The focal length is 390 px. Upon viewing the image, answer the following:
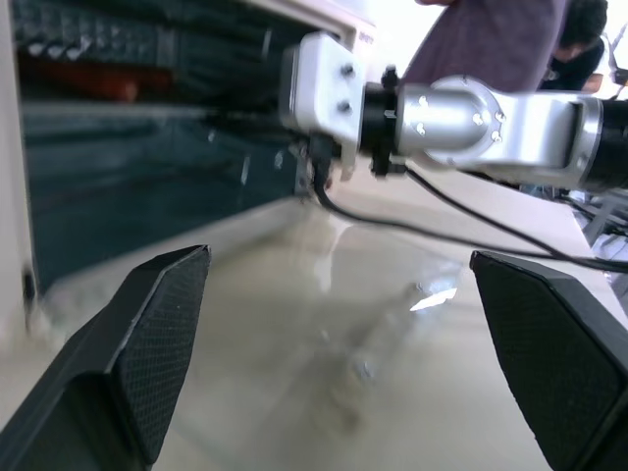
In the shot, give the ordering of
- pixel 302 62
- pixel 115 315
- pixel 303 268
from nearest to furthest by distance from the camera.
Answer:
pixel 115 315
pixel 302 62
pixel 303 268

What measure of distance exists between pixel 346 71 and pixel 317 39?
1.06 inches

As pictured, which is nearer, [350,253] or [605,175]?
[605,175]

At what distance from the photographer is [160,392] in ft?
0.23

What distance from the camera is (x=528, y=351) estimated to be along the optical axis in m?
0.07

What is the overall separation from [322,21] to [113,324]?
0.29 m

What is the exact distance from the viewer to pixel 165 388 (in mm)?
71

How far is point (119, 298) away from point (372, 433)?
165 mm

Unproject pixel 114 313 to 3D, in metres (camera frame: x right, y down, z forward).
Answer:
(-0.033, 0.013, 0.064)

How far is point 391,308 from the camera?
0.943 feet

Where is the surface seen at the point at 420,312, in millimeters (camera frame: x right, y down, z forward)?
(80, 57, 291)

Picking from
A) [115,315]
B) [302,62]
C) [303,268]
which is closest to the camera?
[115,315]

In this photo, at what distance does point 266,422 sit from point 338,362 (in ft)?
0.20

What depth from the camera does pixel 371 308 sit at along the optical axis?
0.28 m

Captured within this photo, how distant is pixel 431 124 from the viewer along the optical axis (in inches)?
8.96

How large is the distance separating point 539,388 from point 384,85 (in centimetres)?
20.9

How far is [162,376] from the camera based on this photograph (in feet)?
0.23

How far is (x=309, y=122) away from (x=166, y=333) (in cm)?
15.7

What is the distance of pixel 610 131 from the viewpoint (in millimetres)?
226

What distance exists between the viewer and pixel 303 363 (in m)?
0.22

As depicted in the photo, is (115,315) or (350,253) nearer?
(115,315)

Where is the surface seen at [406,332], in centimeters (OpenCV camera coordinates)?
(6.4, 6.6, 26.7)
